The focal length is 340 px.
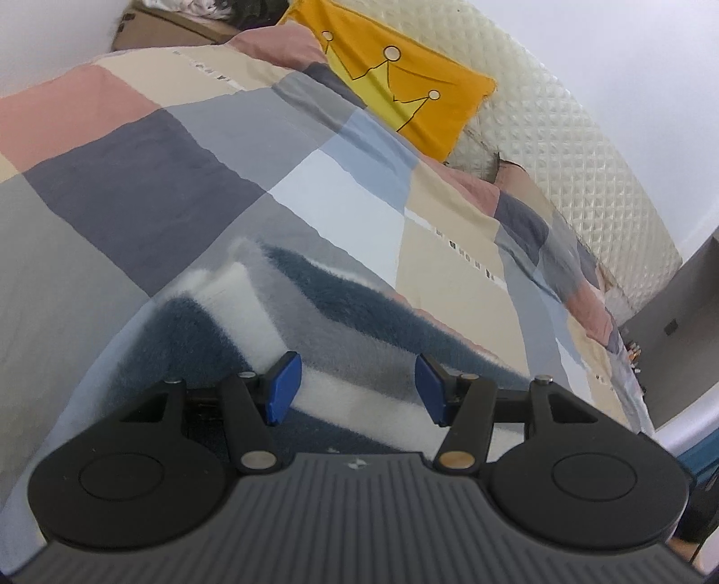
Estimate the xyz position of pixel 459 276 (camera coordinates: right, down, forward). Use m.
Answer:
(0.148, -0.007, 0.487)

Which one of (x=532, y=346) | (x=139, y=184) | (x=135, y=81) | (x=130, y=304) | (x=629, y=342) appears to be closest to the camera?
(x=130, y=304)

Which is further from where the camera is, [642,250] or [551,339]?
[642,250]

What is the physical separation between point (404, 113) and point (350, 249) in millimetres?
623

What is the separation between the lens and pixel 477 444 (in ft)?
0.212

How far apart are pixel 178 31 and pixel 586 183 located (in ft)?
4.591

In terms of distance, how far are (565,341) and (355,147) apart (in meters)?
0.607

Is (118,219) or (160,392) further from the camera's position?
(118,219)

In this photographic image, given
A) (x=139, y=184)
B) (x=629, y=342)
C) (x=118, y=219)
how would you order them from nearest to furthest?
1. (x=118, y=219)
2. (x=139, y=184)
3. (x=629, y=342)

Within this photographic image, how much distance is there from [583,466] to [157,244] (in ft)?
0.833

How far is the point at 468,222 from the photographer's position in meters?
0.699

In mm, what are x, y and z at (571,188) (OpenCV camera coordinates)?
(747, -329, 996)

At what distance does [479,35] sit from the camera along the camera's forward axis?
31.91 inches

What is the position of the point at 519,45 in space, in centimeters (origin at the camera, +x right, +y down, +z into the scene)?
(51.4, -76.2, 80.3)

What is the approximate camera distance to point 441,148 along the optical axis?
88.1 cm

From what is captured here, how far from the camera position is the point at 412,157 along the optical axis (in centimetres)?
67.3

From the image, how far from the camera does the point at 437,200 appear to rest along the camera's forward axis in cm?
68.2

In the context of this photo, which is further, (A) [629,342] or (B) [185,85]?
(A) [629,342]

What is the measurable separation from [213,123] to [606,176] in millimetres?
1242

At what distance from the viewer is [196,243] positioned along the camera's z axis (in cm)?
23.3

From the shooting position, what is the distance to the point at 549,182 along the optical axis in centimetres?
100.1

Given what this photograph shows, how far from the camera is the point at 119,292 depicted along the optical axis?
0.549 ft

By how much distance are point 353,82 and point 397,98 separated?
12.4 cm
